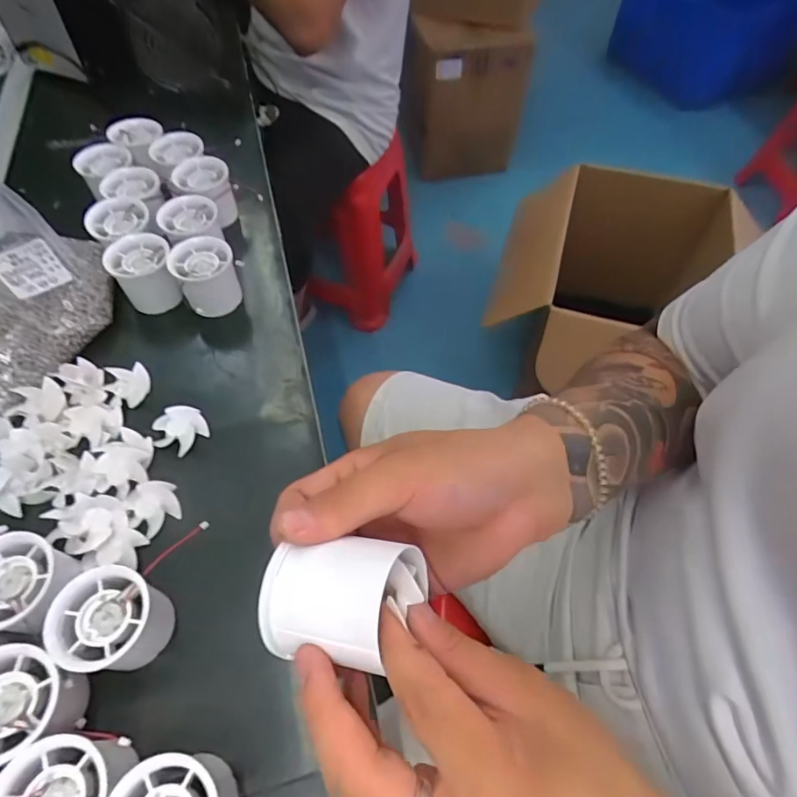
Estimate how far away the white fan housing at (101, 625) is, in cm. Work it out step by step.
Endpoints: (44, 621), (175, 620)
Real span ≈ 8.2 cm
Span in the image = √((175 - 44)² + (621 - 620)²) = 131 px
Focal length ≈ 490 px
Distance = focal length × real span / span in the image = 490 × 8.2 / 131 = 30.7 cm
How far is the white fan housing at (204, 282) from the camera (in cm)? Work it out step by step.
Endpoints: (188, 238), (230, 313)
Real span ≈ 8.2 cm
Span in the image = √((230 - 188)² + (313 - 238)²) = 86 px
Distance = focal length × real span / span in the image = 490 × 8.2 / 86 = 46.7 cm
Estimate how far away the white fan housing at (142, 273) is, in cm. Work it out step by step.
Endpoints: (131, 234), (153, 315)
Real span ≈ 8.0 cm
Span in the image = √((153 - 131)² + (315 - 234)²) = 84 px
Distance = focal length × real span / span in the image = 490 × 8.0 / 84 = 46.7 cm
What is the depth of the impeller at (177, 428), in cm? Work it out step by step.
Endpoints: (152, 429), (209, 429)
Real span ≈ 4.7 cm
Span in the image = 209 - 152 = 57 px
Distance = focal length × real span / span in the image = 490 × 4.7 / 57 = 40.4 cm
